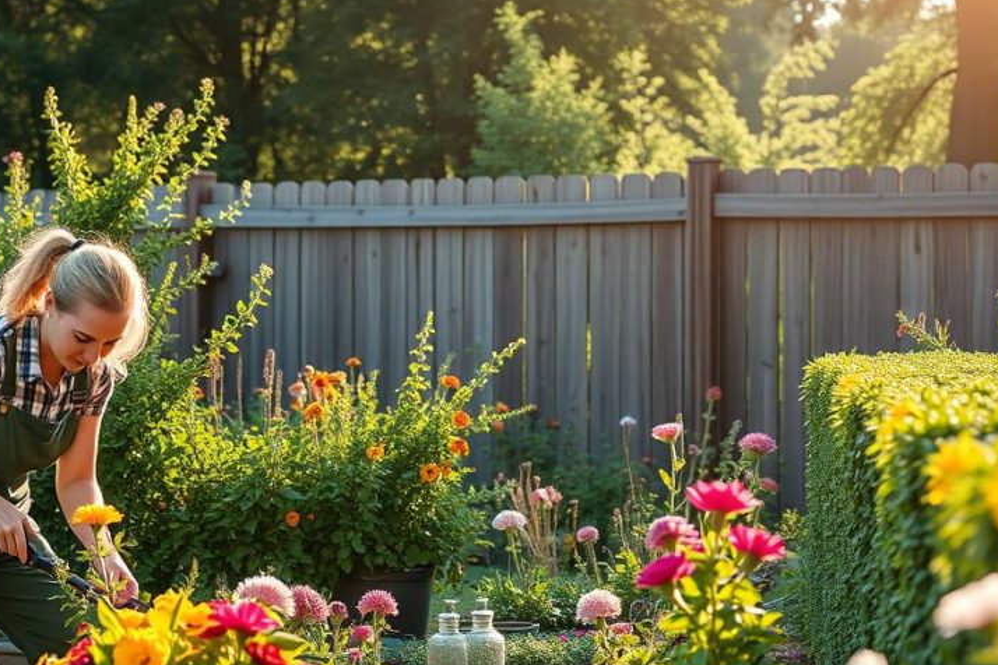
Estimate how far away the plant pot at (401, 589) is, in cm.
588.3
